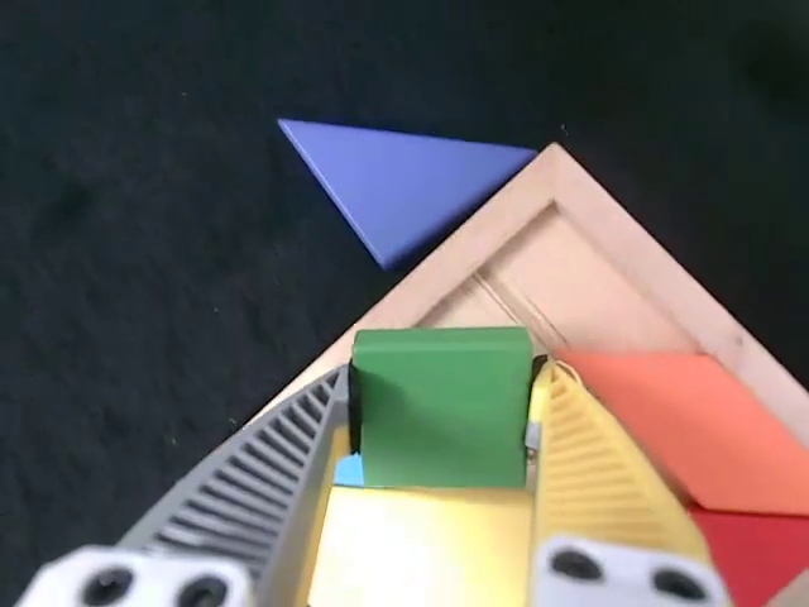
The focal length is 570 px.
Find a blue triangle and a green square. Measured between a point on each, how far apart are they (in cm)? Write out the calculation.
Blue triangle: pixel (400, 186), depth ≈ 14.0 cm
Green square: pixel (443, 391), depth ≈ 11.9 cm
Difference in the image plane ≈ 4.7 cm
Depth difference = 14.0 - 11.9 = 2.1 cm
Distance = √(difference in the image plane² + depth difference²) = √(4.7² + 2.1²) = 5.1 cm
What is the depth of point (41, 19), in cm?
16.4
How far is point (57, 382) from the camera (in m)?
0.159
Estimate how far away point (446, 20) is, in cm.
14.7
